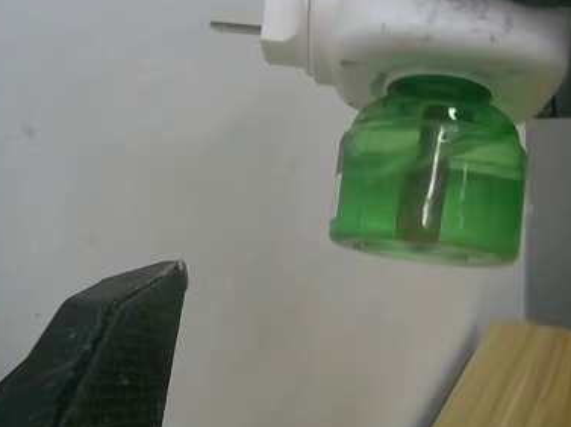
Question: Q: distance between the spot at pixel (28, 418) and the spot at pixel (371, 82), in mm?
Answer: approximately 90 mm

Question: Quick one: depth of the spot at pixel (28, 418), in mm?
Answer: approximately 63 mm

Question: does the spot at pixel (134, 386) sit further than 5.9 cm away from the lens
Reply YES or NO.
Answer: YES

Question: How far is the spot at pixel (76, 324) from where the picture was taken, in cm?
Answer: approximately 7.6 cm

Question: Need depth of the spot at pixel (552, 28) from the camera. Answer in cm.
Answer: approximately 10.5 cm

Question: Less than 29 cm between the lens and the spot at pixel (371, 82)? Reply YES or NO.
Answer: YES

